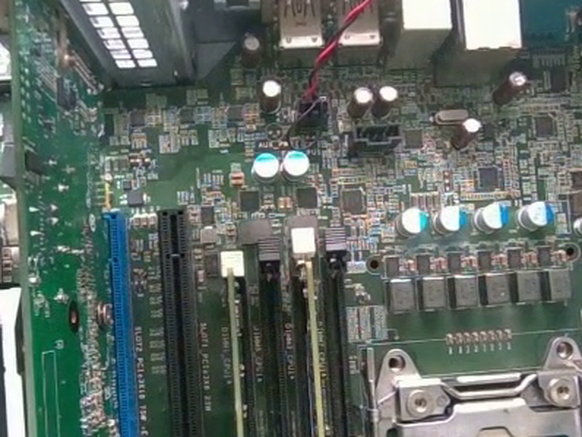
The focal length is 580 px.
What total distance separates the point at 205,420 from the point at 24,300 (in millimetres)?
85

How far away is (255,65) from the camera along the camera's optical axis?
7.64 inches

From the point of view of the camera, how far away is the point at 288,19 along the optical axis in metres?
0.18

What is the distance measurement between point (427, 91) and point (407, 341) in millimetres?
83

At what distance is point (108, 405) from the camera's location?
0.16 m

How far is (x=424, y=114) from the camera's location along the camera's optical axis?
0.20 meters

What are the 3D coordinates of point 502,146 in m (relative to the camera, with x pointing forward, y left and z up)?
(0.197, -0.071, 0.024)

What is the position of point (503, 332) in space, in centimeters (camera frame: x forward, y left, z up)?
(18.7, -7.0, -3.7)

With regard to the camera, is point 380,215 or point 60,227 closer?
point 60,227

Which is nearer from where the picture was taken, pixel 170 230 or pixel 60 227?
pixel 60 227

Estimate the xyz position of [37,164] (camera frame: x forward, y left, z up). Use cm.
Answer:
(12.3, 5.3, 1.1)

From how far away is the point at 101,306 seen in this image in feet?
0.51

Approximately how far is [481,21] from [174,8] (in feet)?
0.28

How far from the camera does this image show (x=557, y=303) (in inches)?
7.45

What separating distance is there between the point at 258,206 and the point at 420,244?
0.05 m

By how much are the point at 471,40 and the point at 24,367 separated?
0.14 metres

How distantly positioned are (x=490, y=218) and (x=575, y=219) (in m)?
0.03

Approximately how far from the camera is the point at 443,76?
0.19 m

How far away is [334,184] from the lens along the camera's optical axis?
0.19 meters

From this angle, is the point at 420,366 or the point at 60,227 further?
the point at 420,366

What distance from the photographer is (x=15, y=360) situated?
0.365 ft
